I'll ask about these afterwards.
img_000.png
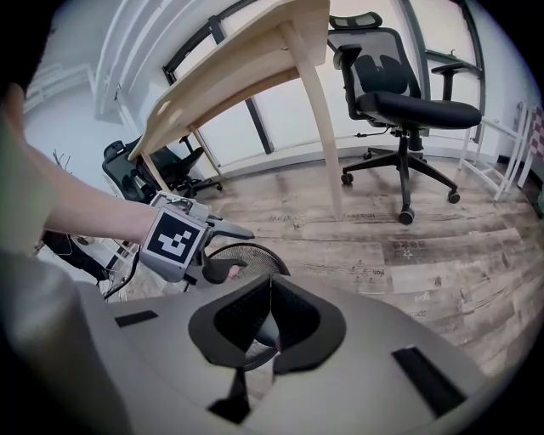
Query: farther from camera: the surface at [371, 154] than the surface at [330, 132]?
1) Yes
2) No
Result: 1
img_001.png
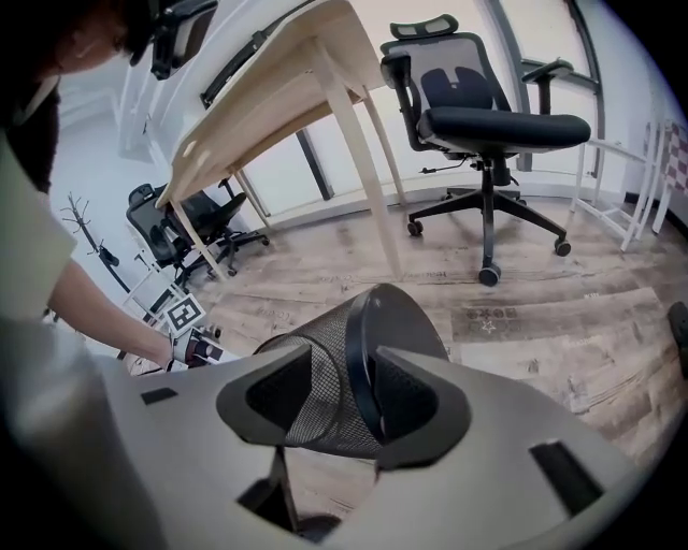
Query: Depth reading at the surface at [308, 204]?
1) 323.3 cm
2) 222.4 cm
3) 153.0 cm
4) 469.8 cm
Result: 3
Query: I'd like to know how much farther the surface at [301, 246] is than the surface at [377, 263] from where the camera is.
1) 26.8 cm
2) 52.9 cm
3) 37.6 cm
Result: 3
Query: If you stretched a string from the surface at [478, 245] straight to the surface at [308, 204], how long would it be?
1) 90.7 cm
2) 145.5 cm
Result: 2
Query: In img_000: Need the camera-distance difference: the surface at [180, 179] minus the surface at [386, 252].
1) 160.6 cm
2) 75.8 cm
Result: 2
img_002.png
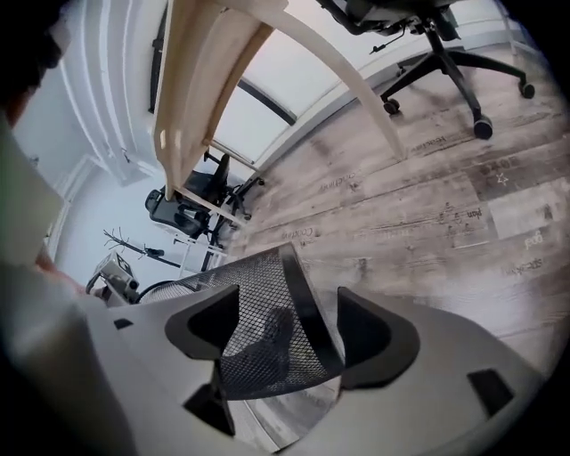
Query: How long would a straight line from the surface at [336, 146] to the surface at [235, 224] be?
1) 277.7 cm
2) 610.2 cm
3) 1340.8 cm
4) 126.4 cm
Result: 4
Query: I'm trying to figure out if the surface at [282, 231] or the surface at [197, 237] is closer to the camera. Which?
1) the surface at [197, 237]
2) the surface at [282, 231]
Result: 2
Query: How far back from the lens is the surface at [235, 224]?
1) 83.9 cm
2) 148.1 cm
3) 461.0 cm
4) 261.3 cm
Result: 2
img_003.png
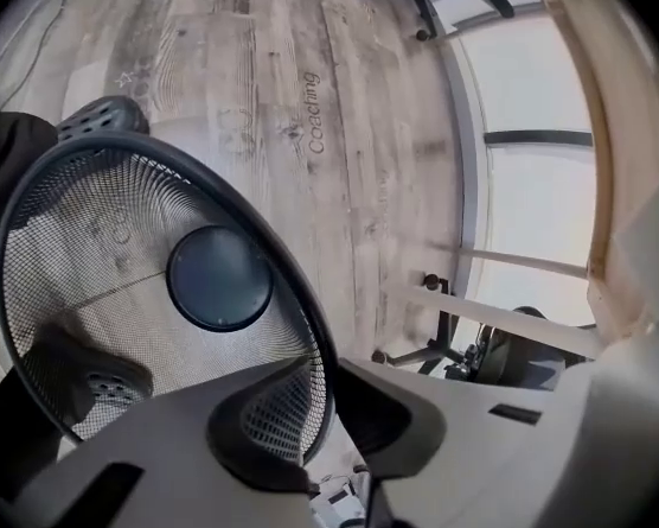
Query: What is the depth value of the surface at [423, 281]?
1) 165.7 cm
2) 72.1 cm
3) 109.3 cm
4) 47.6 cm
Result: 2
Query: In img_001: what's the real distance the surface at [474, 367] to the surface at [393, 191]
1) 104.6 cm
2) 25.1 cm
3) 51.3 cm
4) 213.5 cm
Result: 1
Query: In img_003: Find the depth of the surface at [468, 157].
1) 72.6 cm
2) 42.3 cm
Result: 1
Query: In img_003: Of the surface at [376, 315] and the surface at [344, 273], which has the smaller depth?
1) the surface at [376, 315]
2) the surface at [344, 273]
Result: 2
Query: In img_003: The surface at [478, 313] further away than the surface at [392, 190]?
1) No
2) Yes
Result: 1
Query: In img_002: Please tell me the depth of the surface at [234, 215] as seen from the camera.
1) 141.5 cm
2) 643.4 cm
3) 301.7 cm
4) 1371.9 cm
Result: 1
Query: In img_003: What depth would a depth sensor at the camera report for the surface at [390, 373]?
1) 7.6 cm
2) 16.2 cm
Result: 1
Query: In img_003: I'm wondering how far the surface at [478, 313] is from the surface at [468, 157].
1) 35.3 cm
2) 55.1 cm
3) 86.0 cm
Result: 3
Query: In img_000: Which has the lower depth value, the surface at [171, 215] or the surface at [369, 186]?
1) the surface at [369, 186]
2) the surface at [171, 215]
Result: 2
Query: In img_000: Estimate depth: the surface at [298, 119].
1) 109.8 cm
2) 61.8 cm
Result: 1
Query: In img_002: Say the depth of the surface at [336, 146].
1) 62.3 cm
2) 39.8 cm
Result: 1
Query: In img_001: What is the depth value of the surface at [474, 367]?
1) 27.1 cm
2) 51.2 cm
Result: 1
